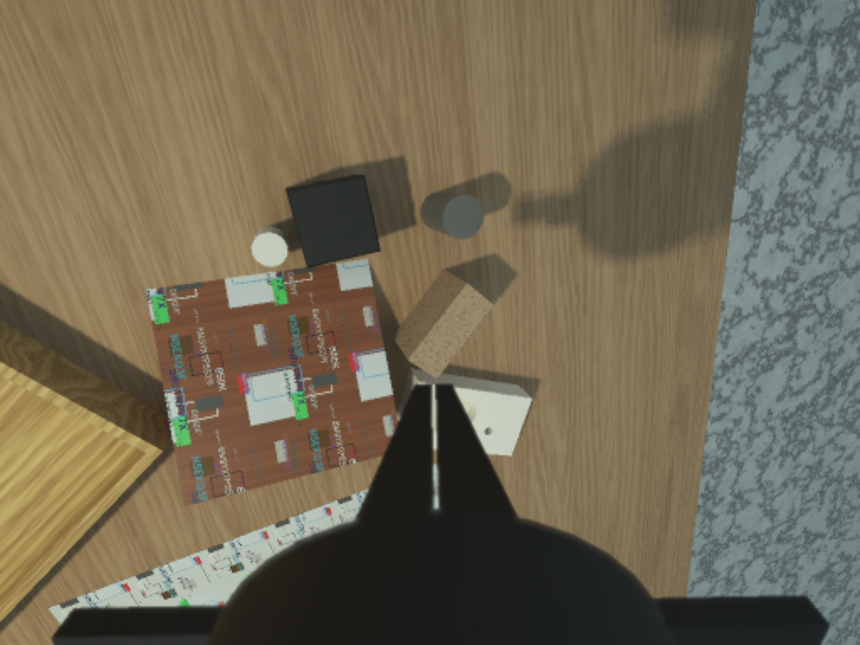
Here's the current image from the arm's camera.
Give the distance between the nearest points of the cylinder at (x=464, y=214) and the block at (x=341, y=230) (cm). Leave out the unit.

4.0

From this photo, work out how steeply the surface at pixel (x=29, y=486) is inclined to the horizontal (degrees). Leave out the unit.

0

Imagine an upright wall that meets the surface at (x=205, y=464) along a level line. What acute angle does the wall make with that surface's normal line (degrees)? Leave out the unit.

22

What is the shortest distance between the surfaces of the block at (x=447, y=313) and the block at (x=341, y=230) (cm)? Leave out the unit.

5.6

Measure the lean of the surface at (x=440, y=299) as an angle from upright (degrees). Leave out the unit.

0

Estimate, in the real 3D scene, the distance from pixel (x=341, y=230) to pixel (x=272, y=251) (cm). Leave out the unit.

4.3

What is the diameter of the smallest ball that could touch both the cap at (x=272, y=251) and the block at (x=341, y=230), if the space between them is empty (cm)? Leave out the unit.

0.8

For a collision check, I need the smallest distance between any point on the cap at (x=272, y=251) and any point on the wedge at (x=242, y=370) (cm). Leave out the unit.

0.9

